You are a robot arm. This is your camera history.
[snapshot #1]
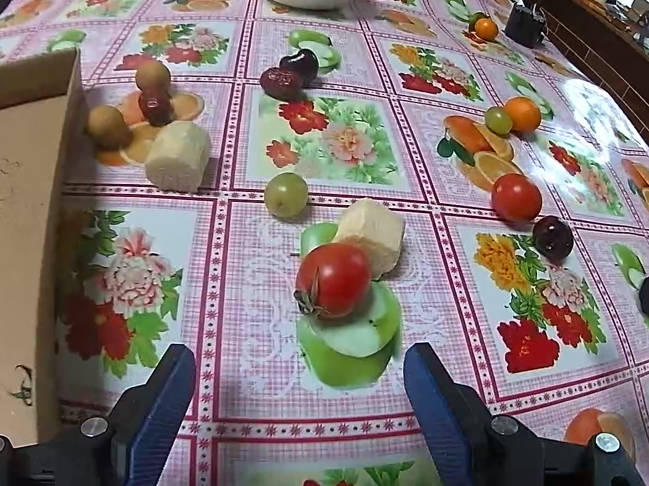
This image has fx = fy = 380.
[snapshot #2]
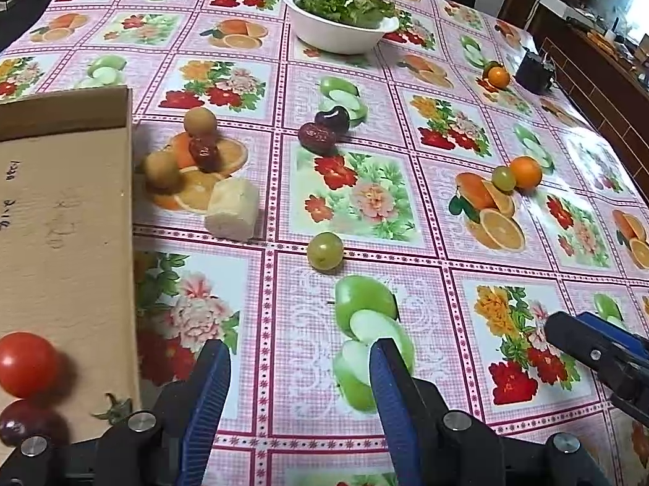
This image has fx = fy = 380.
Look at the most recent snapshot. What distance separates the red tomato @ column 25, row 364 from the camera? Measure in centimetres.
13.4 cm
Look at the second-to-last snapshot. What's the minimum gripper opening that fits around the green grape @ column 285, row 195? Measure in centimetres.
2.3 cm
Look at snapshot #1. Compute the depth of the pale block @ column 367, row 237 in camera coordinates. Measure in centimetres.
16.5 cm
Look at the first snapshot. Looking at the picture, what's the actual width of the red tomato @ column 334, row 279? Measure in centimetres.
3.2 cm
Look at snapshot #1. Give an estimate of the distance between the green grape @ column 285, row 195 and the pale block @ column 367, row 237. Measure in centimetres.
4.9 cm
